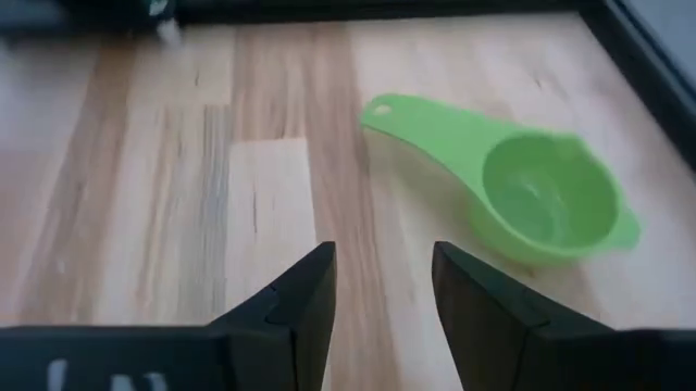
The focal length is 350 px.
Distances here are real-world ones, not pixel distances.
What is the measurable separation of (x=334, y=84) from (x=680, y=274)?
0.697ft

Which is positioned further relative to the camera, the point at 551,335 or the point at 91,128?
the point at 91,128

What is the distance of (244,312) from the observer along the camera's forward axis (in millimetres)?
64

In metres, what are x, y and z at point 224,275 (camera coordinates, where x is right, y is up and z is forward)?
(-0.060, -0.035, 0.165)

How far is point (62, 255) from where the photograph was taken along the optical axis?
166mm

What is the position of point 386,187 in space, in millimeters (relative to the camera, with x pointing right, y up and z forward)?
(18, 7, 191)

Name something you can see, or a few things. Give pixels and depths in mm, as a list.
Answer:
- green measuring cup [538,196]: 179 mm

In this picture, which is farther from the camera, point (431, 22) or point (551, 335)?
point (431, 22)

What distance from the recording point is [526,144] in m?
0.176

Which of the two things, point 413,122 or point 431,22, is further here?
point 431,22

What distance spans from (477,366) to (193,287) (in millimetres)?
132

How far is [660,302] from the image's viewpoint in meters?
0.166

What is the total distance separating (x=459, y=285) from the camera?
83mm

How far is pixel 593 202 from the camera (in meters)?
0.160

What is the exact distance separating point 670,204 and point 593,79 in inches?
3.78

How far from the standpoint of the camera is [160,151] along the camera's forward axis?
0.197 m

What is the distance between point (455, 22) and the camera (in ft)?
0.853

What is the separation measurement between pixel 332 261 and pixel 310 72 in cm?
17.3
